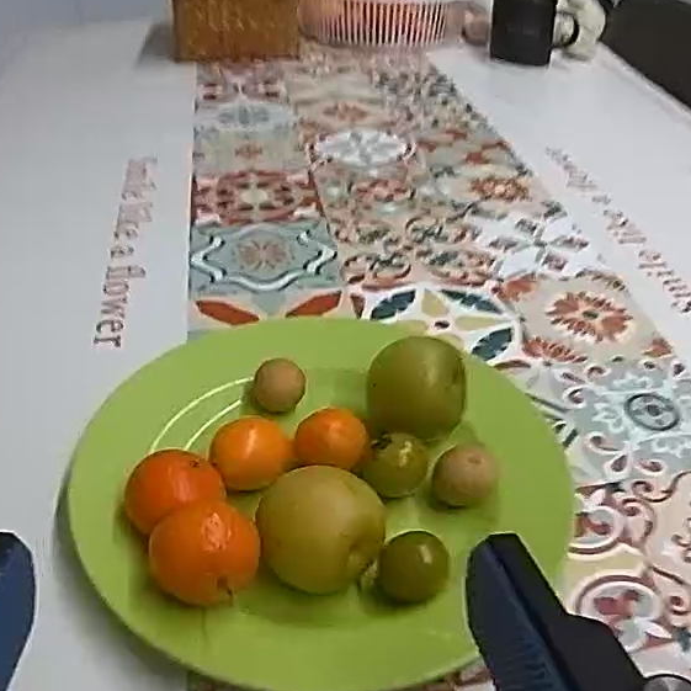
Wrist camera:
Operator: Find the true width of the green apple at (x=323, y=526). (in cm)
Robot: Probably around 4.8 centimetres.
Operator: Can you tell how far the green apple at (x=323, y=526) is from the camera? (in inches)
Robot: About 10.7 inches from the camera.
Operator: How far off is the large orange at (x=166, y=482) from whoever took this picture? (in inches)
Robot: The depth is 11.7 inches.
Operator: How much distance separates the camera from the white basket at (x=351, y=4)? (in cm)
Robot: The camera is 92.6 centimetres from the white basket at (x=351, y=4).
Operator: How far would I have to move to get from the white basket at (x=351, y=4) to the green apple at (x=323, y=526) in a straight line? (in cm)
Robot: It's about 84.5 centimetres.
